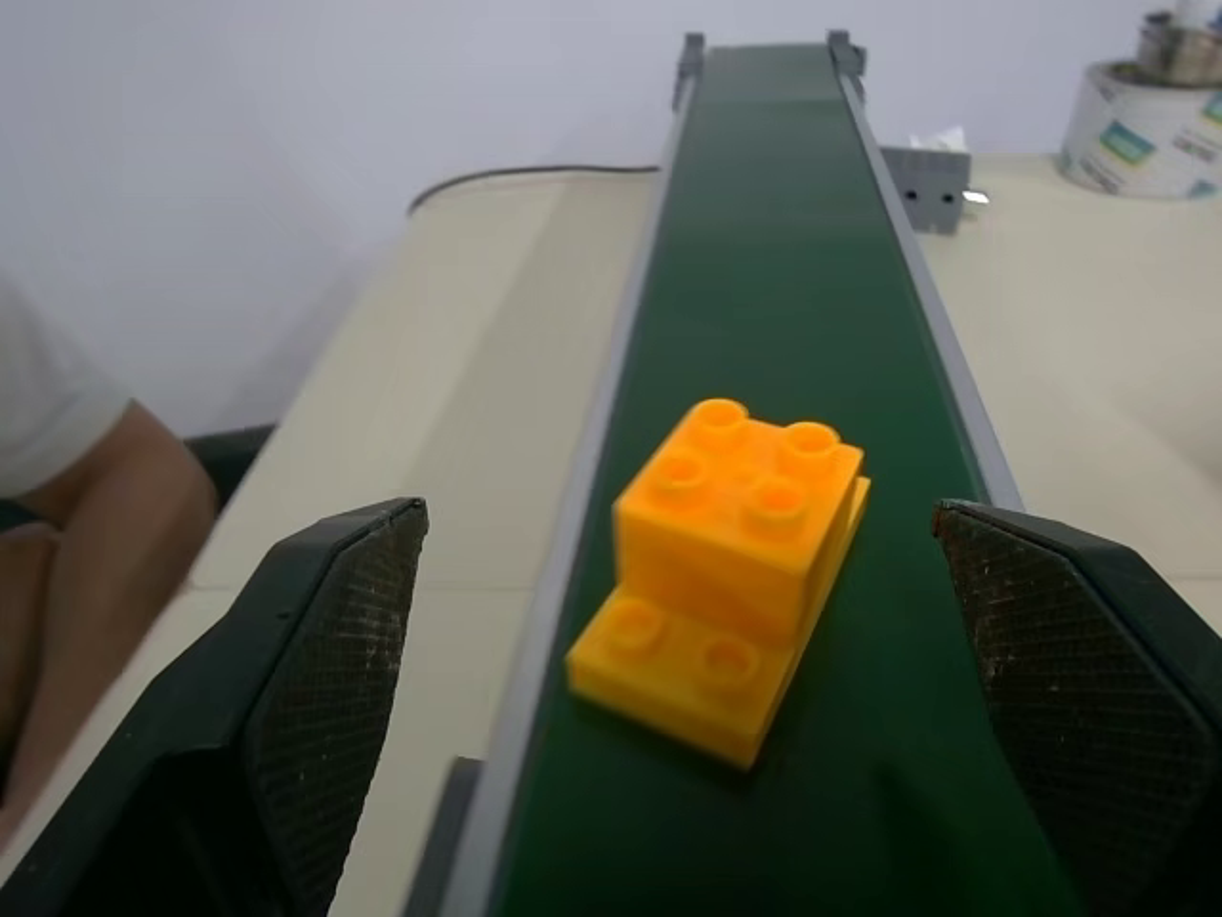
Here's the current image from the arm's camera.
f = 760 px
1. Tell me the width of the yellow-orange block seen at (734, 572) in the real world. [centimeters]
3.1 centimetres
